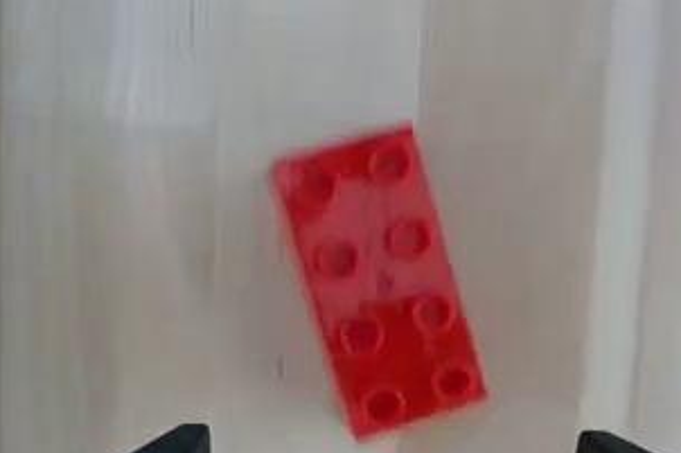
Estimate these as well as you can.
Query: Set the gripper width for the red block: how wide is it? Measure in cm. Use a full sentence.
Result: The red block is roughly 3.1 cm across.
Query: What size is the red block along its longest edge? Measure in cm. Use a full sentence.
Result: Lengthwise, the red block comes in at around 6.3 cm.
